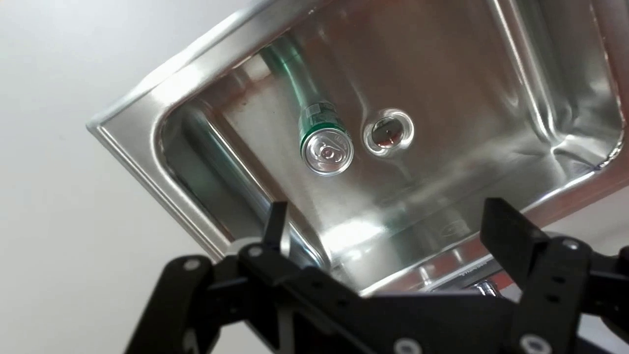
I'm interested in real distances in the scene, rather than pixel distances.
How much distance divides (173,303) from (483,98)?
45.0 centimetres

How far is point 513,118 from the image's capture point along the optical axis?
0.458m

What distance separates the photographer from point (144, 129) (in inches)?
13.23

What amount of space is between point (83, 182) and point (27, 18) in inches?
6.21

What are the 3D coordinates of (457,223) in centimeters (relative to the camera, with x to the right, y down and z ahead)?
(18.6, 6.0, 47.8)

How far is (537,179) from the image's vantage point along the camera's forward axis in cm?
45.4

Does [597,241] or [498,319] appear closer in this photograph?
[498,319]

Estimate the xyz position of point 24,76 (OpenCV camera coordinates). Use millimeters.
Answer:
(-268, -94, 331)

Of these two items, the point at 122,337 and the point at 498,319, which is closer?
the point at 498,319

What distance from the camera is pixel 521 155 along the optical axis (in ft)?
1.551

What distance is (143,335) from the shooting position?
0.083 m

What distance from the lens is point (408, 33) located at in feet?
1.346

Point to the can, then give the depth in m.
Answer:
(326, 143), 0.364 m

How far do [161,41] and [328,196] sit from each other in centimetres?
27.5

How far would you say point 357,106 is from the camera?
17.70 inches

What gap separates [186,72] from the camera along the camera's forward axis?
317mm

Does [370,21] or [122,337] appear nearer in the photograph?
[370,21]

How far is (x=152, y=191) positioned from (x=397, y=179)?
304 millimetres
